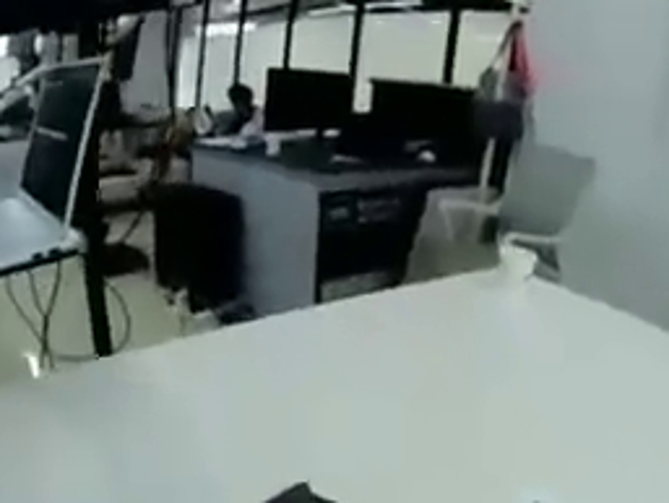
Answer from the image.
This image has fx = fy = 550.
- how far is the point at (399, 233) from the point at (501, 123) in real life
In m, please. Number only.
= 0.722
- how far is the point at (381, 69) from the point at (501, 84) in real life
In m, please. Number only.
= 1.926
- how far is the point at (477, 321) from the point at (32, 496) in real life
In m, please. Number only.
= 0.664
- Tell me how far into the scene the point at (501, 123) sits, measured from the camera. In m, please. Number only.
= 2.505
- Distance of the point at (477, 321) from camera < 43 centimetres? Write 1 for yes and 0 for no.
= 0
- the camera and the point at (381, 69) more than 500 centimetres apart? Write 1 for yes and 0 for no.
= 0
